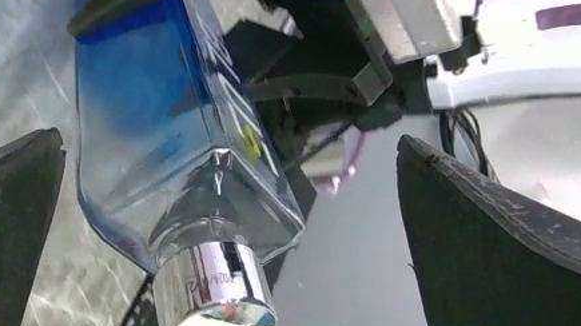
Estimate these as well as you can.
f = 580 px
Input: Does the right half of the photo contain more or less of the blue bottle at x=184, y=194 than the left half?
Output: less
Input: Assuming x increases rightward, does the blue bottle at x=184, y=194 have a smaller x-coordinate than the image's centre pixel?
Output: yes
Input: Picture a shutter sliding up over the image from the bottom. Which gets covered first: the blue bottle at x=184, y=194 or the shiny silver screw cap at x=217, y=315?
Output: the shiny silver screw cap
